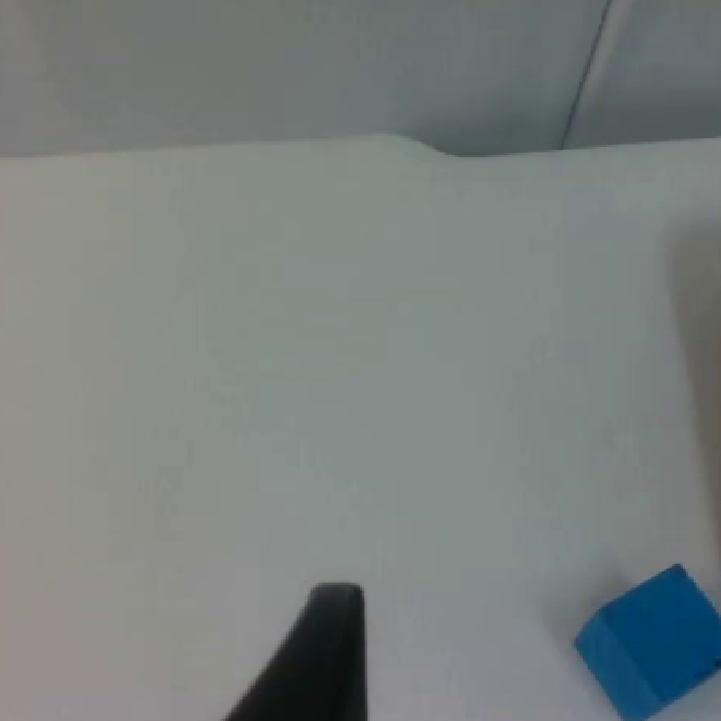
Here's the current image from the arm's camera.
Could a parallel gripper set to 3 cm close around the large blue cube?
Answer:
no
